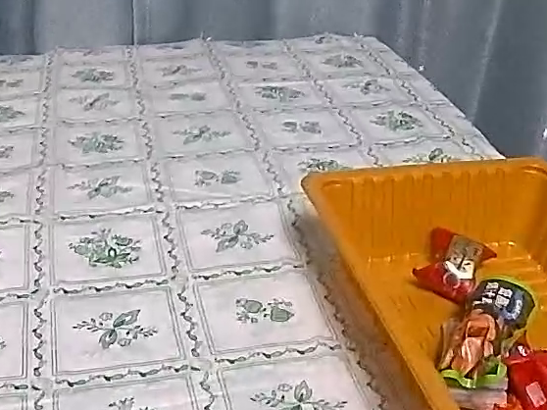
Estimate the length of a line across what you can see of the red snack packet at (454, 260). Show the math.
True size ≈ 4.7 cm
Edges: (438, 293), (467, 236)
Apparent size = √((467 − 438)² + (293 − 236)²) = 64 px
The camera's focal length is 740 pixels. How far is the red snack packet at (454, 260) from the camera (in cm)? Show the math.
Depth = focal length × true size / apparent size = 740 × 4.7 / 64 = 54.3 cm
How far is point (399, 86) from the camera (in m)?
0.82
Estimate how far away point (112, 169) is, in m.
0.61
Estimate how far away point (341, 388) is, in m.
0.45
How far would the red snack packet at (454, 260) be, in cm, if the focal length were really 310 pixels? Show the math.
Depth = focal length × true size / apparent size = 310 × 4.7 / 64 = 22.8 cm
